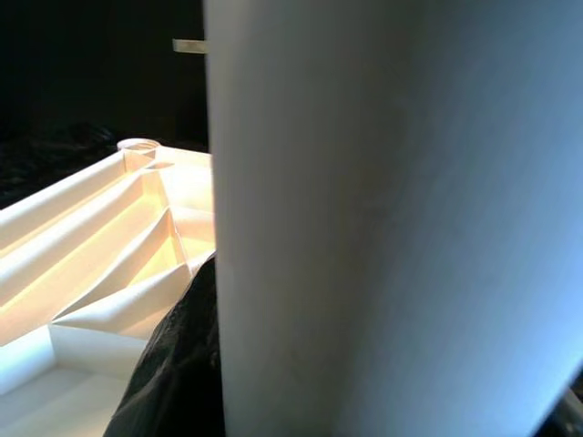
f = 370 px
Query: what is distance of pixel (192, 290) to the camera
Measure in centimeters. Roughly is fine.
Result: 7
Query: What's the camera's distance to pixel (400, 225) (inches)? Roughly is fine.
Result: 2
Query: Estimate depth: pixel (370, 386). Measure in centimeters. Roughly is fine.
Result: 6
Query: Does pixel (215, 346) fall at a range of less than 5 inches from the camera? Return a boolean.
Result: true
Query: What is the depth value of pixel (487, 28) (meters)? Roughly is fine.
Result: 0.04
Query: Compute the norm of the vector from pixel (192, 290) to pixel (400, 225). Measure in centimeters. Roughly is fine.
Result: 4
